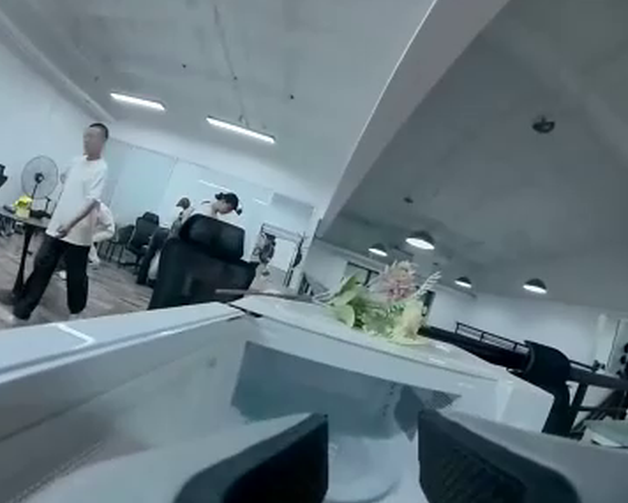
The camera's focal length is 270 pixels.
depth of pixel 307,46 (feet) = 9
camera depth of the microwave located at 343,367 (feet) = 1
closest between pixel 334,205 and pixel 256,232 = pixel 334,205
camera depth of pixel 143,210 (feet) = 15
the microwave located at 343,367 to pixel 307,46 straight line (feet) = 11
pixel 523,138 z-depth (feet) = 7
